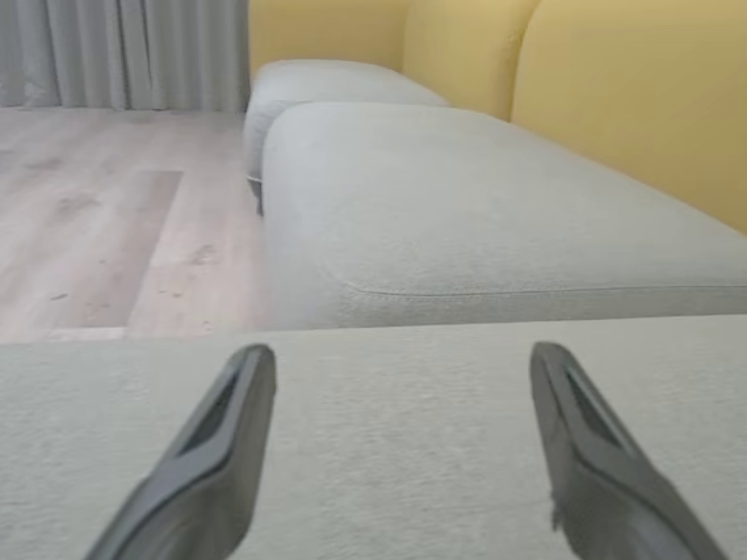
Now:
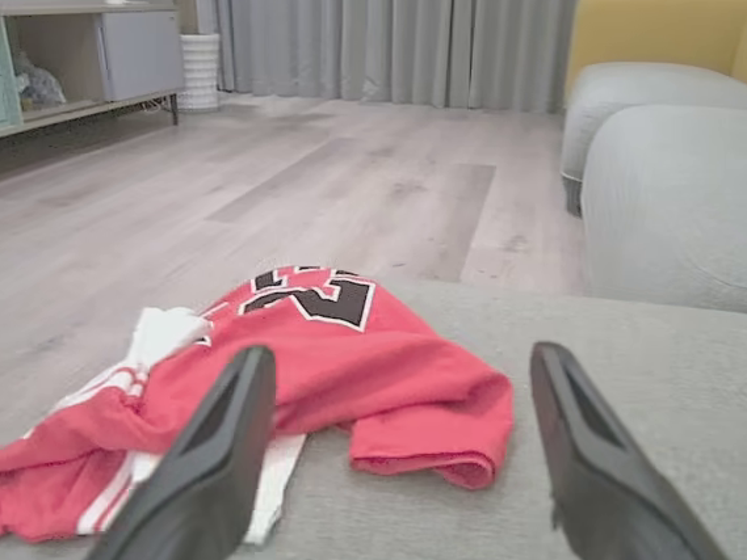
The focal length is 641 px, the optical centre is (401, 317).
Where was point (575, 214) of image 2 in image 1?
[262, 218]
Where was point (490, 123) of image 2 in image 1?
[177, 125]
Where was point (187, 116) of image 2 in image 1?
out of view
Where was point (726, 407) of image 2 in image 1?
[278, 479]
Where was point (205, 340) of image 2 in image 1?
out of view
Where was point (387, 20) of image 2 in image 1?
[43, 15]
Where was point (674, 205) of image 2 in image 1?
[317, 207]
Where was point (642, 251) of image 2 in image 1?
[290, 260]
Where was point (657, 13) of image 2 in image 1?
[327, 11]
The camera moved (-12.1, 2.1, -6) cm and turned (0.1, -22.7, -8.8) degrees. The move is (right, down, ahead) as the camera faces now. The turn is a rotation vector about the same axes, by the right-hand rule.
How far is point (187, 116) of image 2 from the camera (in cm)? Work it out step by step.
In image 1: out of view, so can't triangulate
Depth by eye ≈ 314.8 cm
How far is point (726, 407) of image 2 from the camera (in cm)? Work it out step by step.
In image 1: (278, 479)
Lens distortion: small
With the camera's turn undone = (278, 479) rotated by (-0.1, 22.7, 8.8) degrees = (511, 479)
Parallax in x = 511 − 726 = -215 px
Pixels from centre = 511 − 401 = 110 px
Depth = (focal length × move right − pixels from centre × move ahead) / parallax = (641 × (-12.1) − 110 × (-6)) / (-215) = (-7756.1 − (-660)) / (-215) = -7096.1 / (-215) = 33.0 cm
